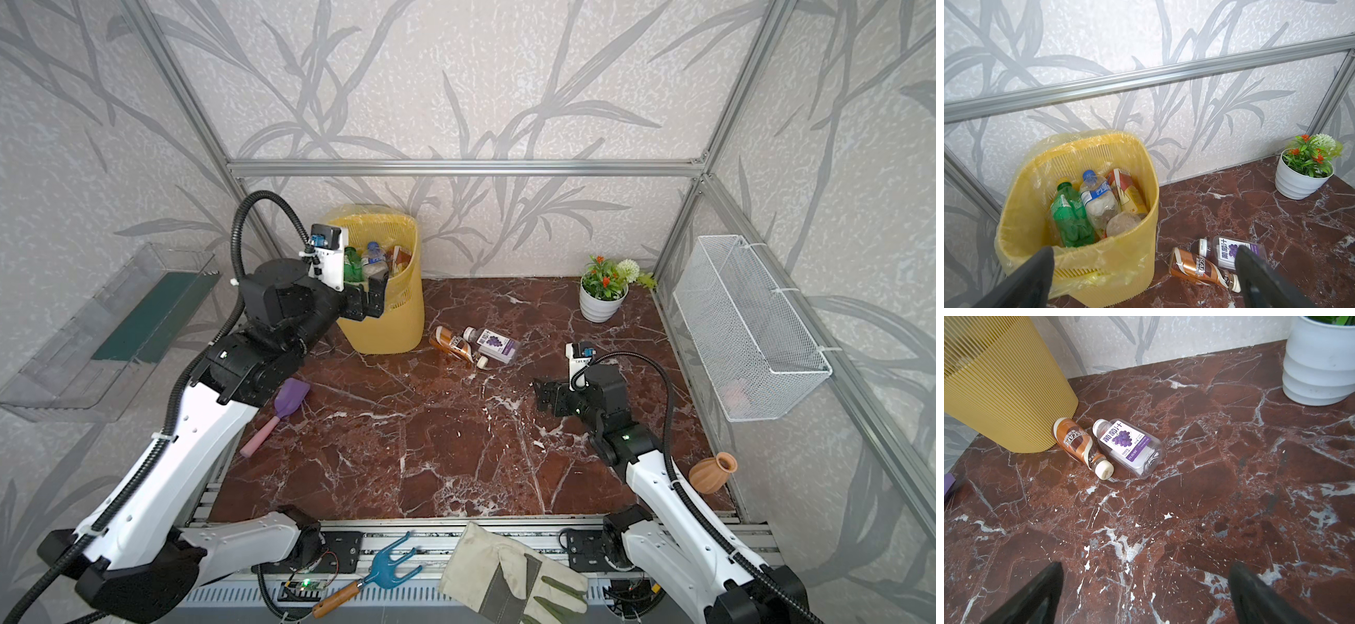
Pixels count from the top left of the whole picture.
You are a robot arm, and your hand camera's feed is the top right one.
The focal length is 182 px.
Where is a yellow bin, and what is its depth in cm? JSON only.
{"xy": [1124, 272], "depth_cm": 24.8}
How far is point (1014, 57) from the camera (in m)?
0.390
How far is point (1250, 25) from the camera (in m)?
0.467
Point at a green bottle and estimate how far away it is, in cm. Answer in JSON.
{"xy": [1068, 216], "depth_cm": 33.9}
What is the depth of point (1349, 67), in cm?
57.9
